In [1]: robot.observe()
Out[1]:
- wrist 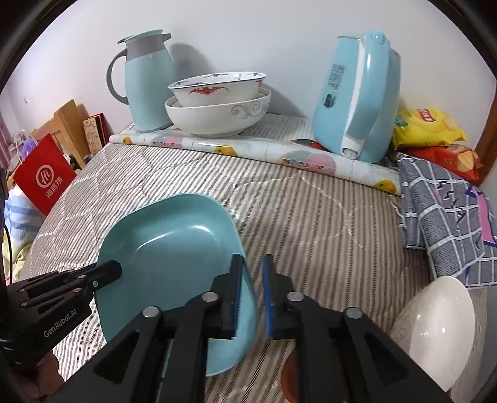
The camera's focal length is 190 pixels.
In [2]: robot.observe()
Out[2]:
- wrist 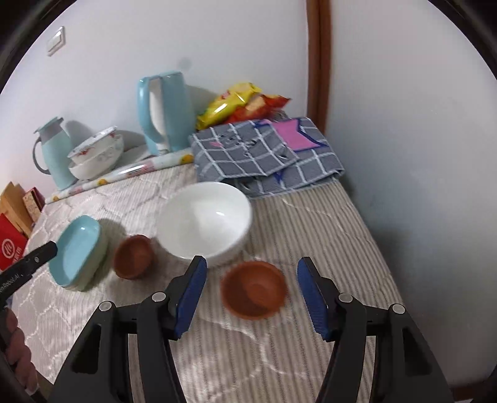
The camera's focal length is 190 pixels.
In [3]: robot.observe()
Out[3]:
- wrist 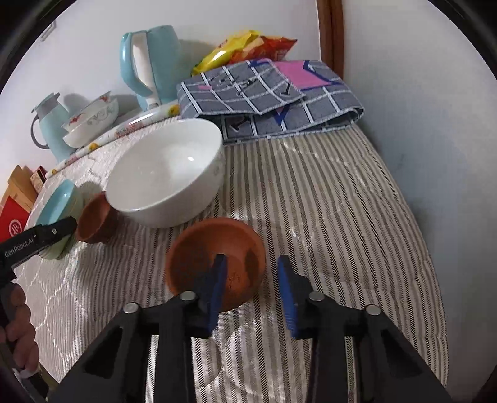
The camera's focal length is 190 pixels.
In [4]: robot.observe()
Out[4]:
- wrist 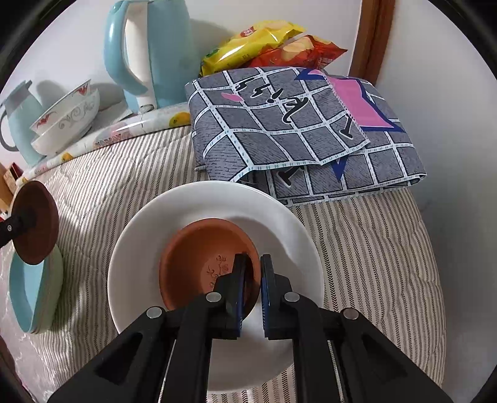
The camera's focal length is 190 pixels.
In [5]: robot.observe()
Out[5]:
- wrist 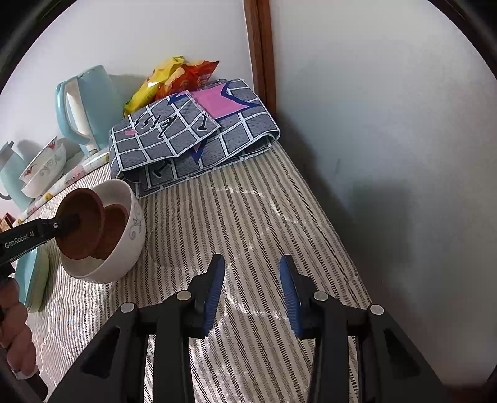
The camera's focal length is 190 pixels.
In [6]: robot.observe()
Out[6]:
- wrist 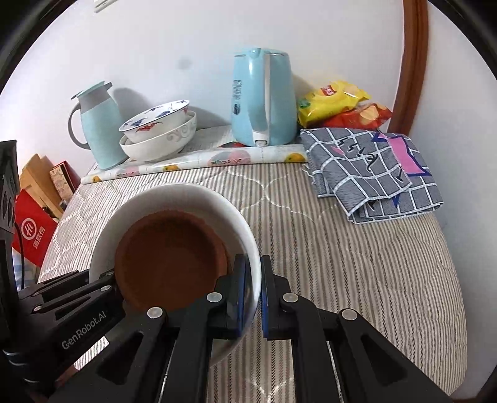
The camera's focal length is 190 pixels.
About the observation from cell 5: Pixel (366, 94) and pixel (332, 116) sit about 9.9 centimeters from each other.
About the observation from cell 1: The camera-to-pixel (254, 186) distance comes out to 25.1 centimeters.
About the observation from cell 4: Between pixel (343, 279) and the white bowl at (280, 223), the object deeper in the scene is pixel (343, 279).
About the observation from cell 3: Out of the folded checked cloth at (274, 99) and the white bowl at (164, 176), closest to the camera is the white bowl.
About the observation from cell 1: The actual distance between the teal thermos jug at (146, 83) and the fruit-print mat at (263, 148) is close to 29.2 centimeters.
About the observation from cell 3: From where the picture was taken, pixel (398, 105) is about 23.5 centimeters away.
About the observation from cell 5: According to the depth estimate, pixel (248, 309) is 15.3 centimeters from the camera.
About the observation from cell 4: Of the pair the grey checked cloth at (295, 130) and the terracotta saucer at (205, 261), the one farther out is the grey checked cloth.
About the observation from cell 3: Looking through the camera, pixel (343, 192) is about 17.7 centimeters away.
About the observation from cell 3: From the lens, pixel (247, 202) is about 18.3 centimeters away.
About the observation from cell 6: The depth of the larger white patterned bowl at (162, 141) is 32.6 centimeters.
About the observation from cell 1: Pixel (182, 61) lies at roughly 33.8 centimeters from the camera.
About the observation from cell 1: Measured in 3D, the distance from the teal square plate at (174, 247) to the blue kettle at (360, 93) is 25.3 centimeters.
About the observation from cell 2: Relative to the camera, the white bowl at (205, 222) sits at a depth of 27.3 centimeters.
